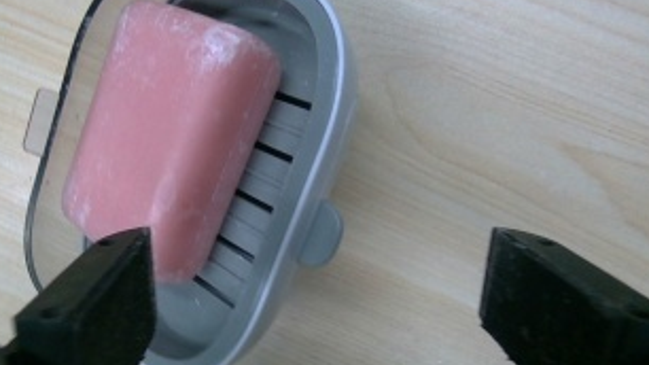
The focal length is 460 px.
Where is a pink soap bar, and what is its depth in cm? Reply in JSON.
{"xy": [191, 73], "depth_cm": 14.3}
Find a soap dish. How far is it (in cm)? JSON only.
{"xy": [281, 230], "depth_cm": 14.6}
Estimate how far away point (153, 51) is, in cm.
14.8
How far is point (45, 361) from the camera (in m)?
0.065
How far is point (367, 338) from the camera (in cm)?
19.1
